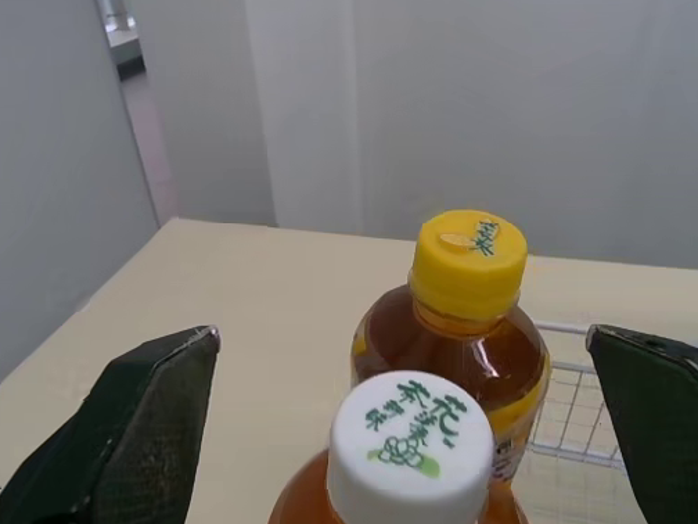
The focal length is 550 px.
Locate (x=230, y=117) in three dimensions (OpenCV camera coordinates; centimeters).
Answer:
(-17.1, -20.9, 80.6)

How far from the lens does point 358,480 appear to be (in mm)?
72

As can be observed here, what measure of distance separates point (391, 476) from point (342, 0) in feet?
3.227

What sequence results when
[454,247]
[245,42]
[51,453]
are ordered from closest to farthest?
[51,453]
[454,247]
[245,42]

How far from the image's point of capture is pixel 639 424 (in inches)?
3.28

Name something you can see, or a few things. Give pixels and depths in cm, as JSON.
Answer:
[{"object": "white cap", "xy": [407, 434], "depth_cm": 7.6}]

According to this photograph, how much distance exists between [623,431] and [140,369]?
0.076 m

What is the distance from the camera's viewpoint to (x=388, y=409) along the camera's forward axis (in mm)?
80

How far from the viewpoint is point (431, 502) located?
0.069 metres

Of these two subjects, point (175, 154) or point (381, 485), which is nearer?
point (381, 485)

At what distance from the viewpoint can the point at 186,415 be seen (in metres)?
0.082

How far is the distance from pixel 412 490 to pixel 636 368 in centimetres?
4.2

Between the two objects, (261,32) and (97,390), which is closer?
(97,390)

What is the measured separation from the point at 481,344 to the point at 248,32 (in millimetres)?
702

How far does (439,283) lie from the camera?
0.435 ft

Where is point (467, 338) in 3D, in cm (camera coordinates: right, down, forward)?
(3.1, 2.0, 14.1)

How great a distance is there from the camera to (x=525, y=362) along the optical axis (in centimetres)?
14.5

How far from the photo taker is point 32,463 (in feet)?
0.199
